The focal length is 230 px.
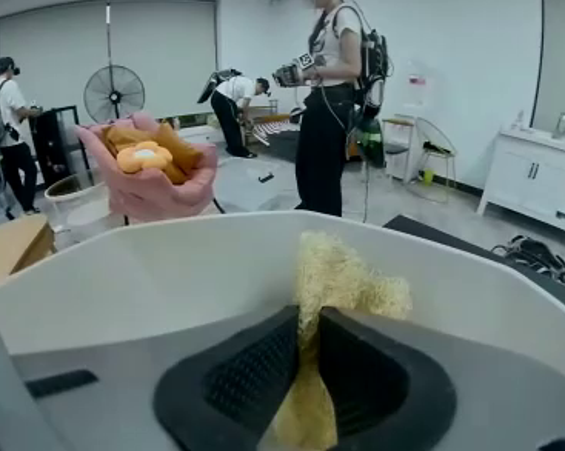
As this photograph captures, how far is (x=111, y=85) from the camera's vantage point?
97.67 inches

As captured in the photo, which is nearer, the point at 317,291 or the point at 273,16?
the point at 317,291

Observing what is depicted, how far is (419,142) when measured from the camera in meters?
2.161

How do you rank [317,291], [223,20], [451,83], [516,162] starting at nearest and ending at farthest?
[317,291], [516,162], [451,83], [223,20]

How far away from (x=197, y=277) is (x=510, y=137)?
2.273m

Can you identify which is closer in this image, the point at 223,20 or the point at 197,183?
the point at 197,183

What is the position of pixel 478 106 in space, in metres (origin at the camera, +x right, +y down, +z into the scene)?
(1.954, -1.158, 1.657)

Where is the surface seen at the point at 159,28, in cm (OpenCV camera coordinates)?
(-203.2, -295.4, 268.9)

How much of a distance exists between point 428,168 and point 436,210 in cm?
81.7

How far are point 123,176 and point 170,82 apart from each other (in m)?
3.155

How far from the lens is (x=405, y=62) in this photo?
6.657 ft

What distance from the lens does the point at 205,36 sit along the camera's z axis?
3135 millimetres

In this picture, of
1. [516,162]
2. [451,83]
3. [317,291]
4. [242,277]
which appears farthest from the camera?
[451,83]

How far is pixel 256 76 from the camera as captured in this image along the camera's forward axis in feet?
12.481

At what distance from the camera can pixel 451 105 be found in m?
1.859

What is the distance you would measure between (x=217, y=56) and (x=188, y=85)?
0.737m

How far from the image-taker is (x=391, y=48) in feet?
6.816

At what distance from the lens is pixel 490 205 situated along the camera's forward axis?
1.818 m

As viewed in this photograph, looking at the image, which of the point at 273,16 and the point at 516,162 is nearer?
the point at 516,162

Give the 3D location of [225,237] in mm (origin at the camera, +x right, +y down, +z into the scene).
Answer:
(-37, 8, 150)

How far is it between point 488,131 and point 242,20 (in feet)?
13.612

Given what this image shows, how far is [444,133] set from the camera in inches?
80.54

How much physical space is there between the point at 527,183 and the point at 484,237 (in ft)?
2.005
